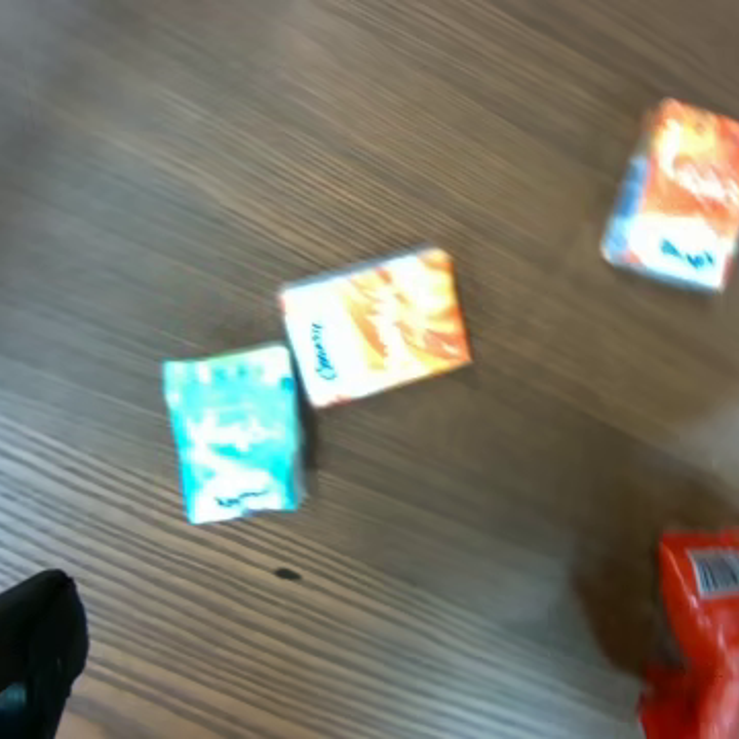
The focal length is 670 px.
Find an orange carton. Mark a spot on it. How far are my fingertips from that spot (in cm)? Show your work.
Where the fingertips would meet: pixel (411, 607), depth ≈ 9.5 cm
Orange carton: pixel (678, 222), depth ≈ 29.9 cm
Ahead = object depth - fingertip depth = 29.9 - 9.5 = 20.4 cm
Right of the fingertips ≈ 11.8 cm
Down from the fingertips ≈ -10.1 cm
Distance = √(ahead² + right² + down²) = √(20.4² + 11.8² + (-10.1)²) = 25.6 cm
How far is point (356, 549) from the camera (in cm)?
33.0
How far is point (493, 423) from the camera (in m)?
0.331
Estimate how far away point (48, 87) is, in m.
0.268
